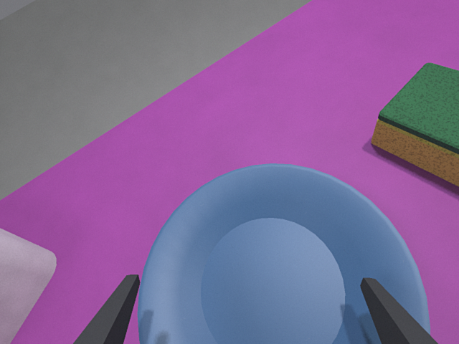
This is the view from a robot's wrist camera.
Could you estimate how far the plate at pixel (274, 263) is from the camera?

16.7 centimetres

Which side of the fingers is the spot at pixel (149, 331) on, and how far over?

left by 5.5 centimetres

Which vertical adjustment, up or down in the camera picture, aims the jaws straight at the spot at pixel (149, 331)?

down

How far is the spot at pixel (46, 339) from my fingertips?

16.4 centimetres

